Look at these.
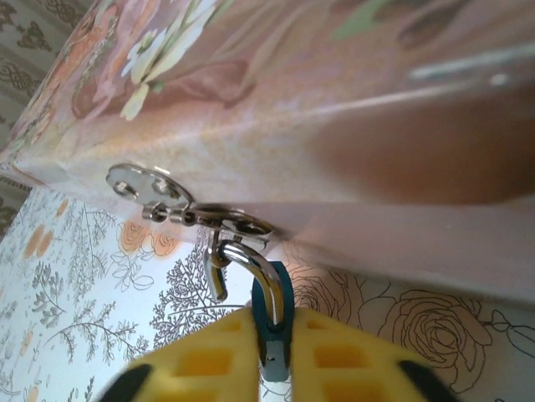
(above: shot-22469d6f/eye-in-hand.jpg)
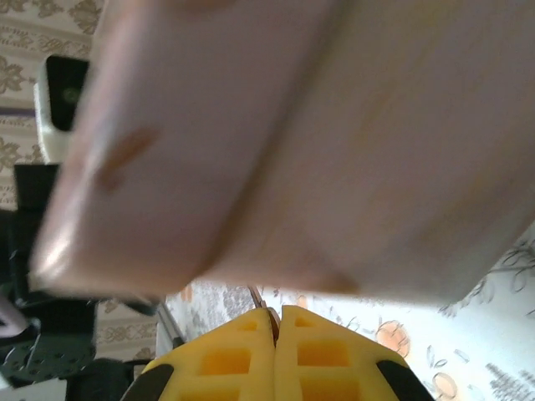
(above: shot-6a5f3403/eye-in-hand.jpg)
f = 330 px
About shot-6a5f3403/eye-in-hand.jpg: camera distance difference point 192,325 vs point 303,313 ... 35.6 centimeters
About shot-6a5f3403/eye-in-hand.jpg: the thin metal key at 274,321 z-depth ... 8.1 centimeters
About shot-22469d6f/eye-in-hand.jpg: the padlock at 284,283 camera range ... 8.7 centimeters
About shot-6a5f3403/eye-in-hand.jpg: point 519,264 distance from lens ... 10.0 centimeters
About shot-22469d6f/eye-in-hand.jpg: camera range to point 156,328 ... 16.1 centimeters
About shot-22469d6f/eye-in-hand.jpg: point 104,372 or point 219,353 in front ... point 219,353
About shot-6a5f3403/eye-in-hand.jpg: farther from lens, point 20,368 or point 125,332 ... point 125,332
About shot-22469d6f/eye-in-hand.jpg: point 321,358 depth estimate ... 7.2 centimeters
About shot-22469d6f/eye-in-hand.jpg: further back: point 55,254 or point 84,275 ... point 55,254
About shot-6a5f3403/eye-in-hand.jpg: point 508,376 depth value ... 10.2 centimeters
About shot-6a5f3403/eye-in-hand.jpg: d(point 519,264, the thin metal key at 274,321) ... 8.0 centimeters
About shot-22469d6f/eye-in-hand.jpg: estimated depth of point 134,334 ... 17.0 centimeters
